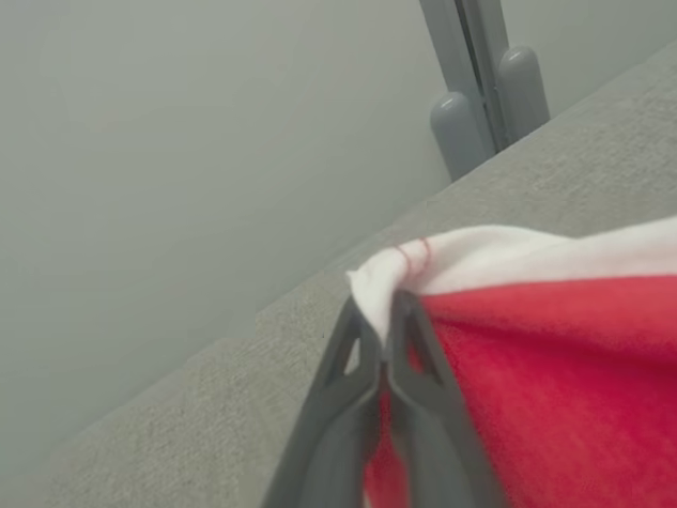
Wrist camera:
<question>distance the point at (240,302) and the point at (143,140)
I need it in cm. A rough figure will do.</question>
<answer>16 centimeters</answer>
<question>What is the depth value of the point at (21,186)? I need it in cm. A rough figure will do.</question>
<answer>36 centimeters</answer>
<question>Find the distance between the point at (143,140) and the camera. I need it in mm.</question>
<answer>372 millimeters</answer>
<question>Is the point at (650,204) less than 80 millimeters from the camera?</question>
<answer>no</answer>
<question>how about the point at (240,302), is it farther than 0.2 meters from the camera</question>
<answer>yes</answer>
